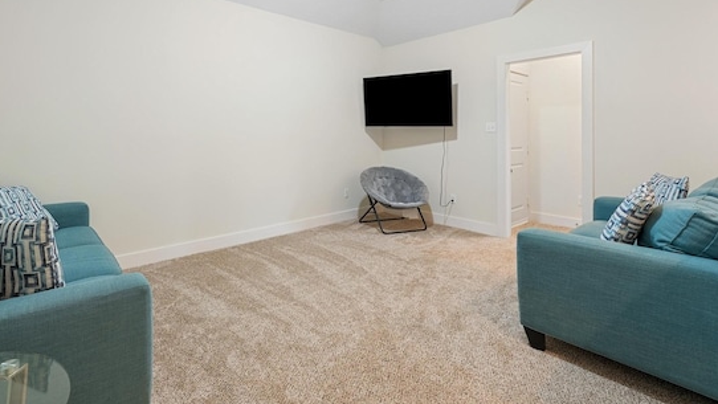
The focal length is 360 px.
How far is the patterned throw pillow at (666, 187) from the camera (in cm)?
237.7
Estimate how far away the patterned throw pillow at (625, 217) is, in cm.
172.8
